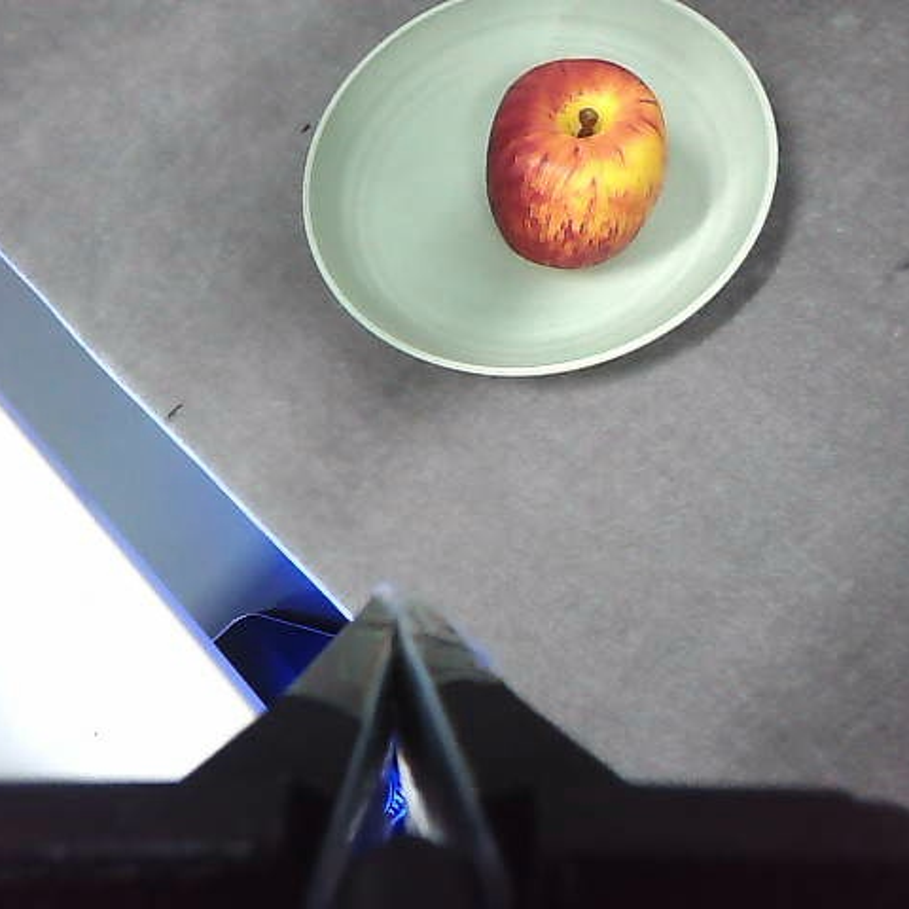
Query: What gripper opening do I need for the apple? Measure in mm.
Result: roughly 68 millimetres
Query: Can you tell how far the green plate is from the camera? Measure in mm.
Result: Maybe 394 millimetres.
